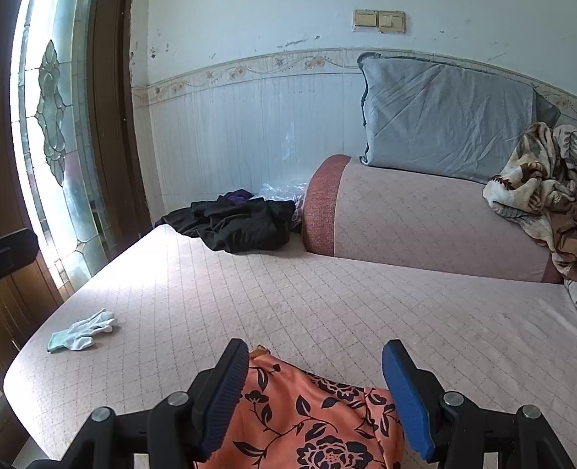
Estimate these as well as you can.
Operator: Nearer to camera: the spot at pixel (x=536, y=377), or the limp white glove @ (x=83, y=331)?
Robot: The spot at pixel (x=536, y=377).
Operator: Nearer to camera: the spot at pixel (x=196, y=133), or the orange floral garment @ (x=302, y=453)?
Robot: The orange floral garment @ (x=302, y=453).
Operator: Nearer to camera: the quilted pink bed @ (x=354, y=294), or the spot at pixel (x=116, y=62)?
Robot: The quilted pink bed @ (x=354, y=294).
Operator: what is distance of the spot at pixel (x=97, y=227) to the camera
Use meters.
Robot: Around 0.99 meters.
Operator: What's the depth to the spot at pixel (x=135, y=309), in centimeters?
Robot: Around 54 centimeters.
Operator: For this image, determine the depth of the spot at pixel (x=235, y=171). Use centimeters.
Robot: Around 112 centimeters.
